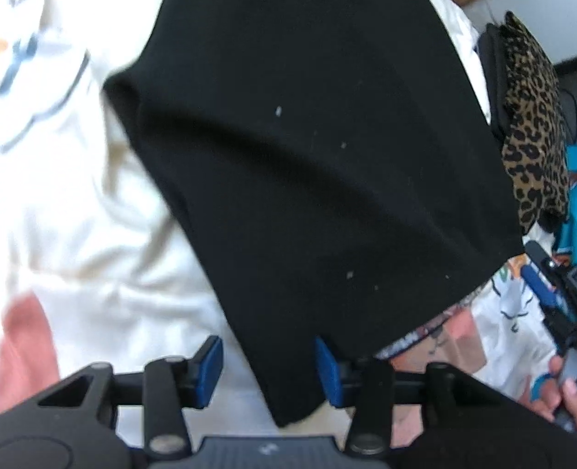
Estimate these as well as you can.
<question>So which is further, the surface at (222, 316) or the surface at (404, 214)?</question>
<answer>the surface at (404, 214)</answer>
<question>So which is further, the surface at (0, 308) or the surface at (337, 175)?</question>
<answer>the surface at (337, 175)</answer>
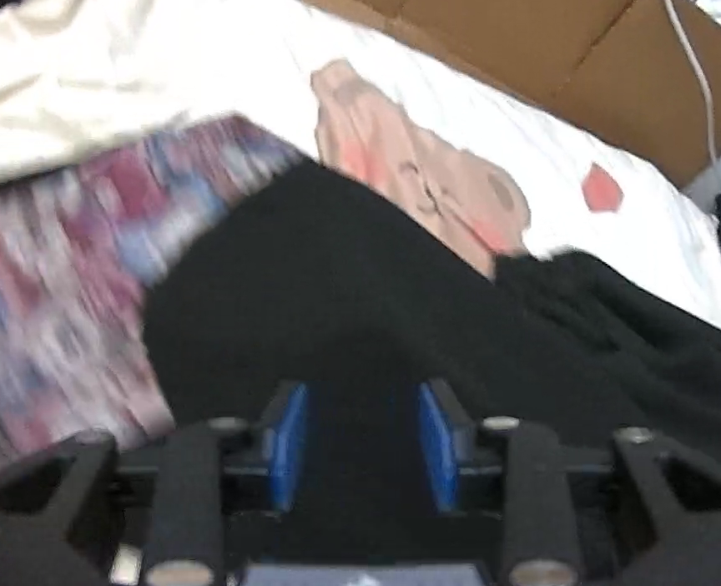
<question>So which is further, the surface at (634, 462) or the surface at (314, 69)?</question>
<answer>the surface at (314, 69)</answer>
<question>So which is further, the surface at (168, 47) or the surface at (2, 491)?</question>
<answer>the surface at (168, 47)</answer>
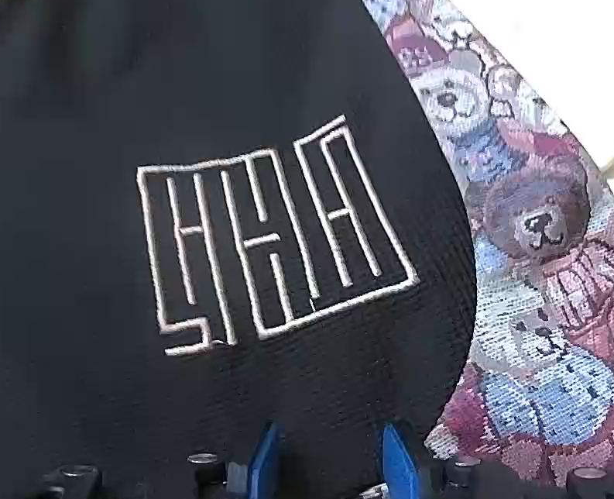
<question>So which is further, the surface at (52, 48) or the surface at (501, 382)?</question>
<answer>the surface at (52, 48)</answer>
<question>So which is further, the surface at (440, 234) or the surface at (543, 428)?</question>
<answer>the surface at (440, 234)</answer>
